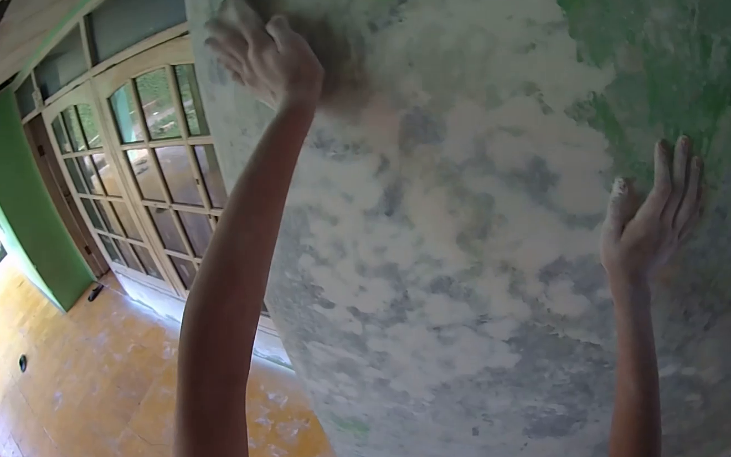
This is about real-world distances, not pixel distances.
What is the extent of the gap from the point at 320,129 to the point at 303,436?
1773 mm

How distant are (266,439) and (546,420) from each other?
1.64 meters

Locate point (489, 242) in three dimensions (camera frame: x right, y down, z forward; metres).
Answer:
(0.142, 0.013, 0.374)

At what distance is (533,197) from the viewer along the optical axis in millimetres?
323

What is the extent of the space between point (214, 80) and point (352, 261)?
0.31 meters

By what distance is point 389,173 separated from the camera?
373 mm

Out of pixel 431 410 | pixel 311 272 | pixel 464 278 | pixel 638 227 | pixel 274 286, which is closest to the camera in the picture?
pixel 638 227

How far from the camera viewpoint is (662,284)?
11.87 inches

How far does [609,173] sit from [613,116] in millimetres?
60

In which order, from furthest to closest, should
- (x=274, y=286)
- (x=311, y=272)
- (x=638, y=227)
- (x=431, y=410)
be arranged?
1. (x=431, y=410)
2. (x=274, y=286)
3. (x=311, y=272)
4. (x=638, y=227)

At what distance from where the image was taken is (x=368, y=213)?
0.41m

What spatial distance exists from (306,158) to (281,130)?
0.11m

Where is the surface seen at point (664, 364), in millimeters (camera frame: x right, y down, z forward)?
(481, 195, 354)

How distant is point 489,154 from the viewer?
317 millimetres

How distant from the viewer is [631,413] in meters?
0.23

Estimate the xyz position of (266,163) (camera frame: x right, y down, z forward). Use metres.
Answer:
(-0.085, -0.058, 0.283)

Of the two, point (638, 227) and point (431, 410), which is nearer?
point (638, 227)

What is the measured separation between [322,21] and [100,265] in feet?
13.06

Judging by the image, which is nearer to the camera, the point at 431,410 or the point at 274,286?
the point at 274,286

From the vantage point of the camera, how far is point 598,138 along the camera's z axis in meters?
0.26

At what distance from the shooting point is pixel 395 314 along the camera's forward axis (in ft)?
1.68

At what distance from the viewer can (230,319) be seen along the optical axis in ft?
0.81
